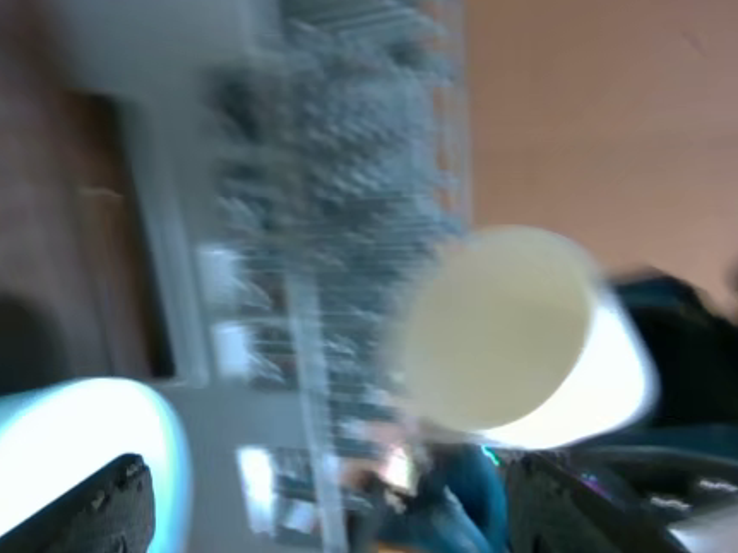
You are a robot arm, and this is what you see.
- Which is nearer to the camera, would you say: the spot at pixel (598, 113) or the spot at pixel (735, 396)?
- The spot at pixel (735, 396) is nearer.
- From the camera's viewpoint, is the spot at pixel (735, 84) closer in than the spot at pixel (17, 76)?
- No.
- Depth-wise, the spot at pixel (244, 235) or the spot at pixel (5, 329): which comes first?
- The spot at pixel (5, 329), by the look of it.
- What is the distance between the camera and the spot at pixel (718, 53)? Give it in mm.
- It's roughly 739 millimetres from the lens.
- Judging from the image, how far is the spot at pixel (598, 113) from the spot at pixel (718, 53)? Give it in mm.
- Just about 150 millimetres.
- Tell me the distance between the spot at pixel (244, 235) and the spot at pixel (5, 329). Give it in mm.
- Estimated: 108 millimetres.
